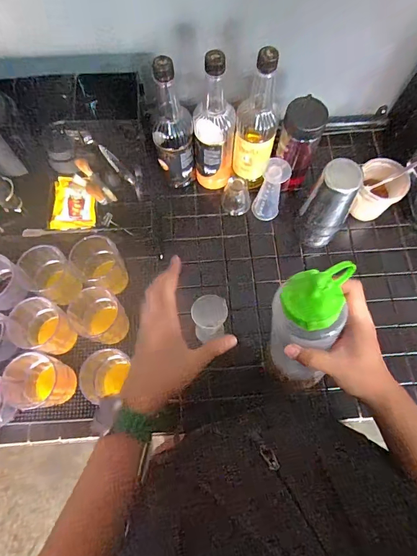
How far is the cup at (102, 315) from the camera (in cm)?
61.0
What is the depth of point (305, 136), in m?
0.647
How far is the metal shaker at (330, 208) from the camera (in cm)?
63.5
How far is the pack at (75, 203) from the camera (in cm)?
63.5
